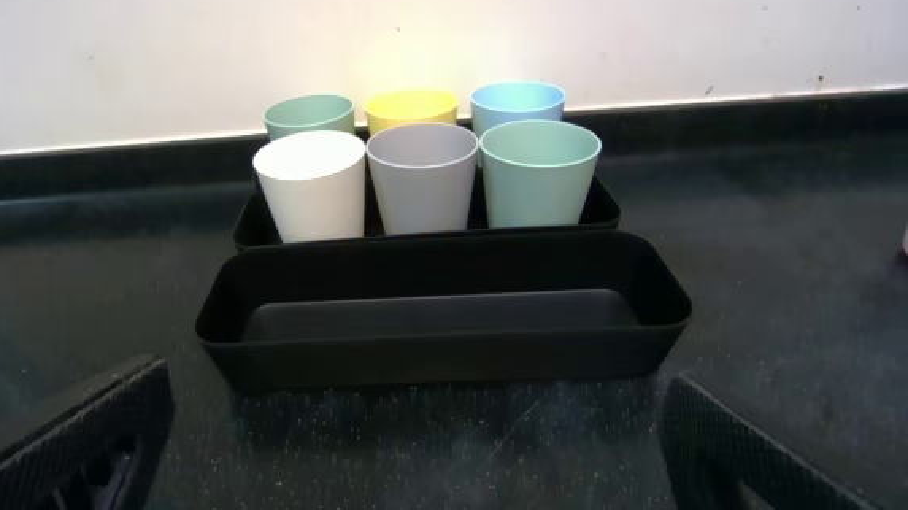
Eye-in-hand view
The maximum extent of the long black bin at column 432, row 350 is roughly 26.1 centimetres.
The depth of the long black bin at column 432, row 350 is 26.5 centimetres.
